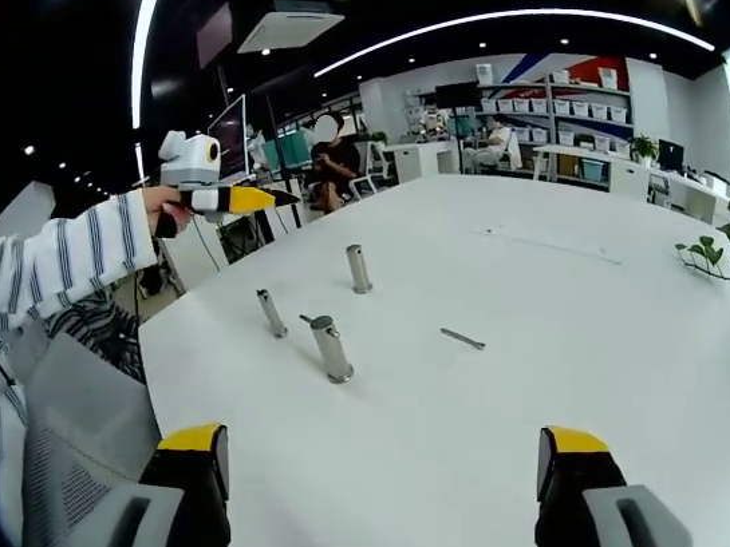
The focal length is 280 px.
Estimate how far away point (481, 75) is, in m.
3.61
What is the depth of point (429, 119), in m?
3.85
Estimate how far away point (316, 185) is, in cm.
220.3
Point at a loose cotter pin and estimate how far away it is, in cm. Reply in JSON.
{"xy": [465, 339], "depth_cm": 26.9}
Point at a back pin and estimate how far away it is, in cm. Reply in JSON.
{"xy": [358, 268], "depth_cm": 36.5}
